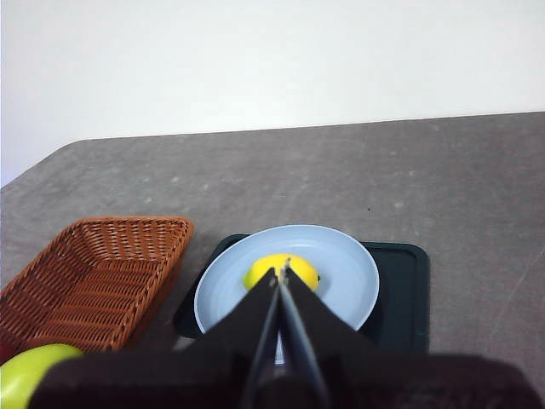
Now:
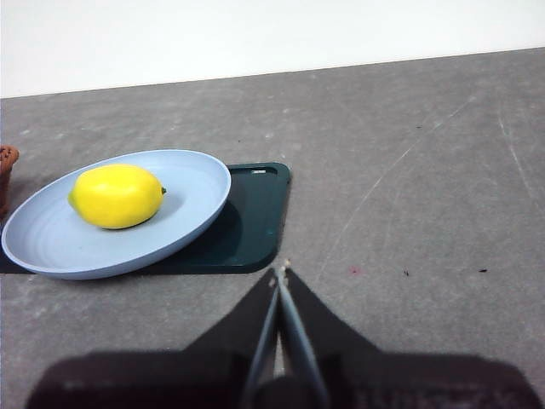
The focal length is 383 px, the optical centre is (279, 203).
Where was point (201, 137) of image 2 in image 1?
[332, 200]
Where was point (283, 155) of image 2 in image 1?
[416, 232]
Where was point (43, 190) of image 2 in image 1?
[215, 262]
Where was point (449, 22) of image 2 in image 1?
out of view
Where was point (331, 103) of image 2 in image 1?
[459, 167]
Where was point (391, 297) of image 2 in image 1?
out of view
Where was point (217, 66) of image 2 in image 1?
[337, 113]
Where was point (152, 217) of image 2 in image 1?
hidden
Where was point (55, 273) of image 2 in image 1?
hidden
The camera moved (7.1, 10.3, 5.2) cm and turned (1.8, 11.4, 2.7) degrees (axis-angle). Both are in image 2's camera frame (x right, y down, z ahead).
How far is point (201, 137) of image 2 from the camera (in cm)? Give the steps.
Same point in image 1: (332, 200)
Lens distortion: small
Corrected for the turn = (332, 200) rotated by (-1.8, -11.4, -2.7) degrees = (256, 211)
Disparity in y = 211 - 137 = 74 px
Pixels from centre = 211 - 203 = 8 px
Depth = (focal length * move down - pixels from centre * move ahead) / disparity = (383 * 10.3 - 8 * 5.2) / 74 = (3944.9 - 41.6) / 74 = 3903.3 / 74 = 52.7 cm
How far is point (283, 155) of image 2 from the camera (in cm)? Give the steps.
Same point in image 1: (416, 232)
Lens distortion: small
Corrected for the turn = (416, 232) rotated by (-1.8, -11.4, -2.7) degrees = (336, 238)
Disparity in y = 238 - 155 = 83 px
Pixels from centre = 238 - 203 = 35 px
Depth = (focal length * move down - pixels from centre * move ahead) / disparity = (383 * 10.3 - 35 * 5.2) / 83 = (3944.9 - 182) / 83 = 3762.9 / 83 = 45.3 cm
